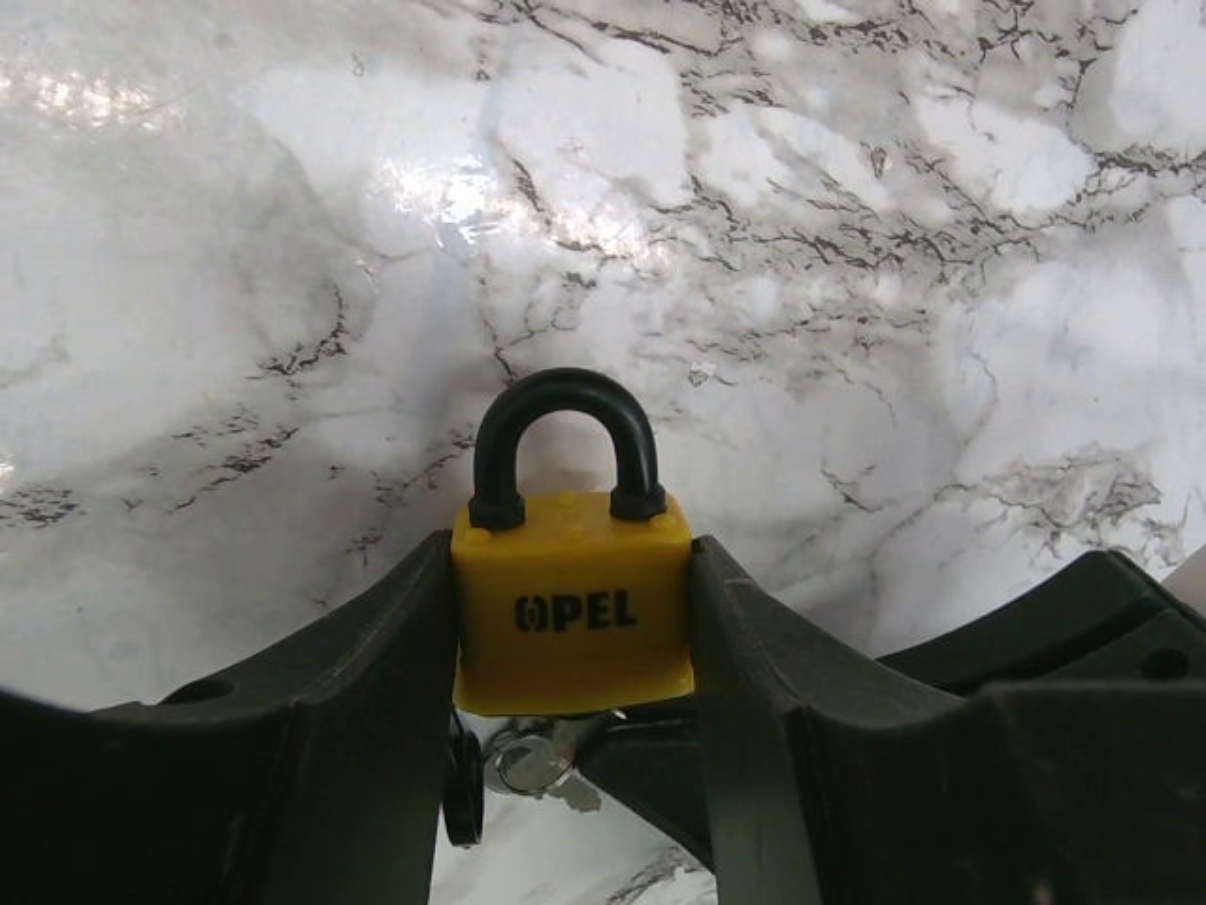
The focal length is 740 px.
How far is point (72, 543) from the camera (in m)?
0.121
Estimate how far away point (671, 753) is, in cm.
15.5
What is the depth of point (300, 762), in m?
0.067
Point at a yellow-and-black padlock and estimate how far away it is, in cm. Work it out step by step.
Pixel: (571, 579)
Opposite edges: (569, 368), (574, 711)
Size in the image = sqrt((574 - 569)^2 + (711 - 368)^2) = 343 px
Actual size: about 6.4 cm
Distance from the camera = focal length * actual size / size in the image = 740 * 6.4 / 343 = 13.8 cm
